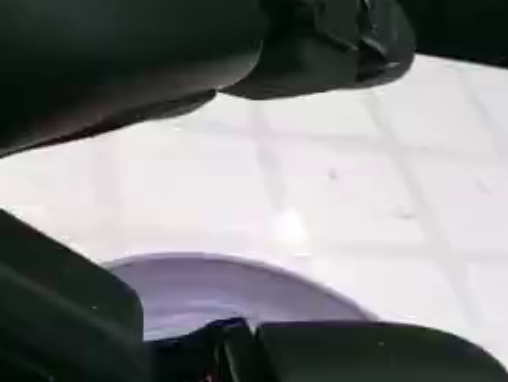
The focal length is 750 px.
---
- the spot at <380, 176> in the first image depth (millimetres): 432
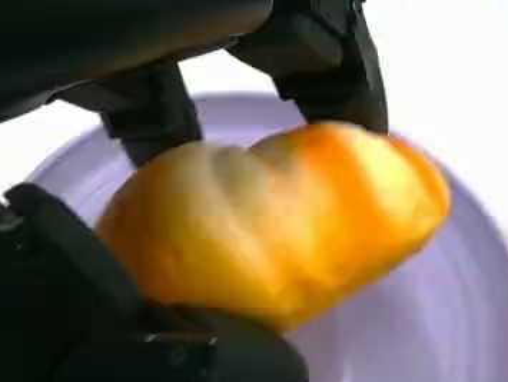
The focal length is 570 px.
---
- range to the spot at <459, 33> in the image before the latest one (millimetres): 796
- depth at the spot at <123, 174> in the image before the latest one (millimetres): 375
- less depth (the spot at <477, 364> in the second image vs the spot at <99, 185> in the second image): spot at <477, 364> in the second image
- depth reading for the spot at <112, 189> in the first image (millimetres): 364
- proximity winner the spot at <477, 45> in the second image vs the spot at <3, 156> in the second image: spot at <3, 156> in the second image
